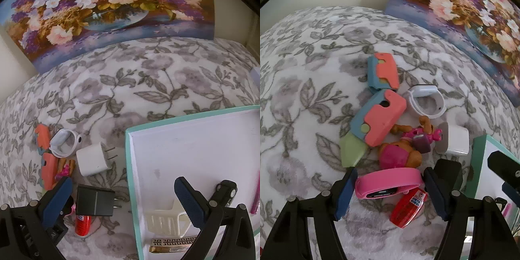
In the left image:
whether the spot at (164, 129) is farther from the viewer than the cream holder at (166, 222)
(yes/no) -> yes
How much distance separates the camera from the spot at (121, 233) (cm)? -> 13.9
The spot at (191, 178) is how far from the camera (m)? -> 0.147
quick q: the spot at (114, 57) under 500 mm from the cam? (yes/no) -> yes
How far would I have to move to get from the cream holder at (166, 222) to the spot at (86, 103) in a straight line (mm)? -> 232
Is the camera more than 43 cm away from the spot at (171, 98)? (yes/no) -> no
